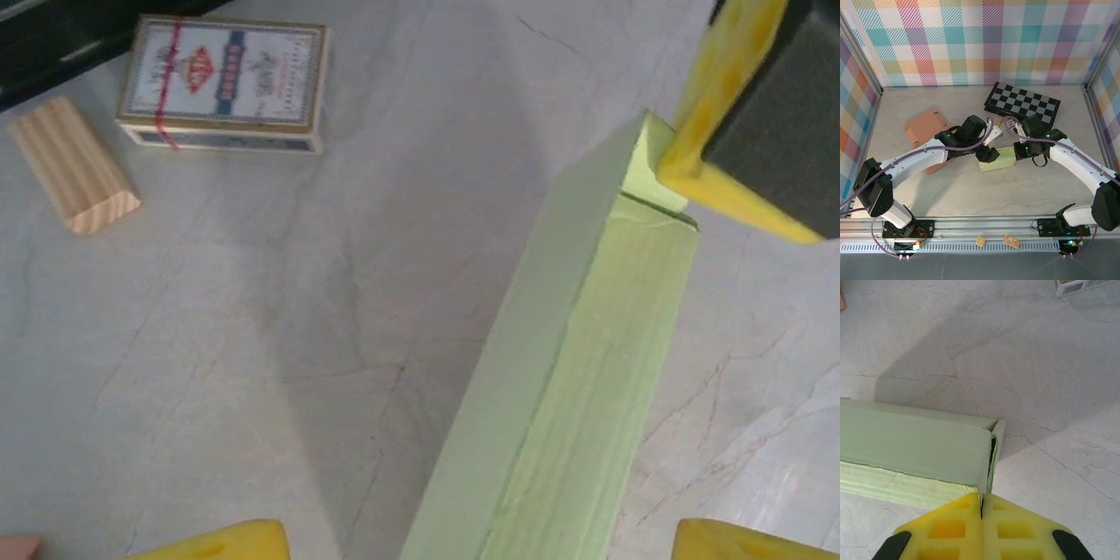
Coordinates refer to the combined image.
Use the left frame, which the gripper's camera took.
If you measured the wooden block at x=75, y=186 with a tape, what would you get along its longest side in m? Format: JSON

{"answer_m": 0.062}

Can I get the width of the wooden block at x=75, y=186 in m? Format: JSON

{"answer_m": 0.031}

Guess how far the wooden block at x=75, y=186 is from the lens. Report lengths in m. Format: JSON

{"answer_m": 0.257}

